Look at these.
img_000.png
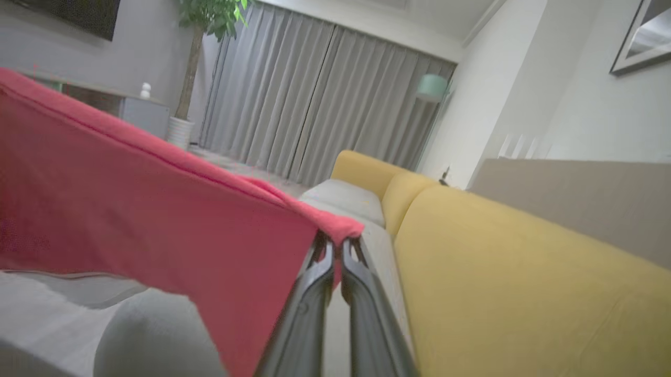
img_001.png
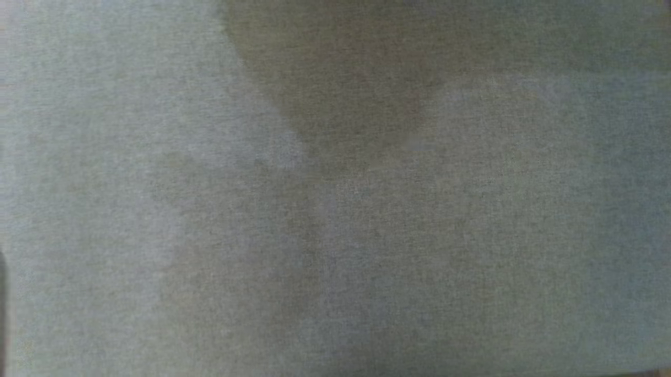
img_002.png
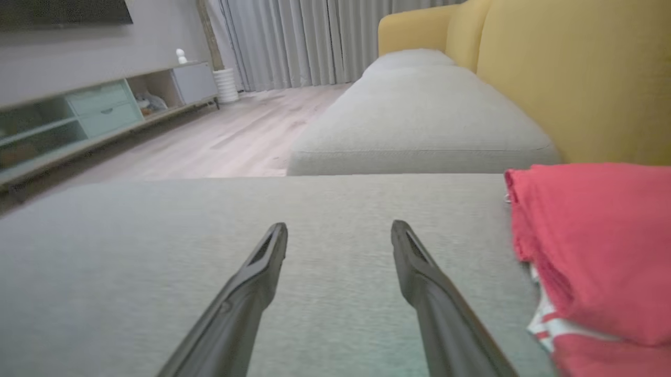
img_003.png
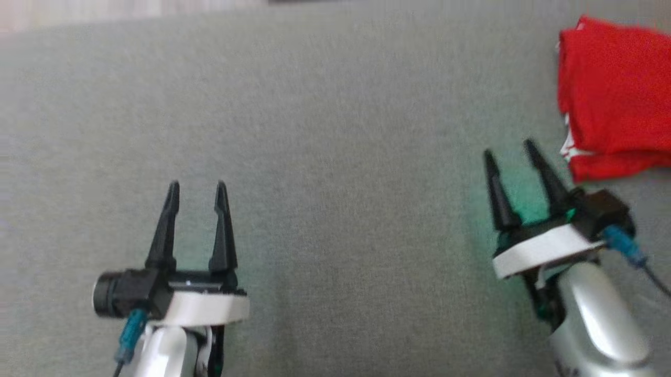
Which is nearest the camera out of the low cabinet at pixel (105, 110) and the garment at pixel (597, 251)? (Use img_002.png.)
The garment
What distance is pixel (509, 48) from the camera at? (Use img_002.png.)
Approx. 0.80 meters
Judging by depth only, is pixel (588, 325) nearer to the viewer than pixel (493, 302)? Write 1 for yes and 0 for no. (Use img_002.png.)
1
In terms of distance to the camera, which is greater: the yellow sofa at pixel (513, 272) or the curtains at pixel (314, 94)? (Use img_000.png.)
The curtains
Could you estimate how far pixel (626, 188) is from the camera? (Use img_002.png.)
Approx. 0.17 meters
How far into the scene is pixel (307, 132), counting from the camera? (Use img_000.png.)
Approx. 3.41 meters
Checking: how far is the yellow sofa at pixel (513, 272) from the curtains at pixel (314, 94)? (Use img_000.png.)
Approx. 3.35 meters
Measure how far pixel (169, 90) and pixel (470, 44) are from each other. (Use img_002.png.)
Approx. 2.45 meters
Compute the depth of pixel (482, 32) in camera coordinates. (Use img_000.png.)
Approx. 2.40 meters
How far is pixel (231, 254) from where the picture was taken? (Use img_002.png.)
Approx. 0.22 meters
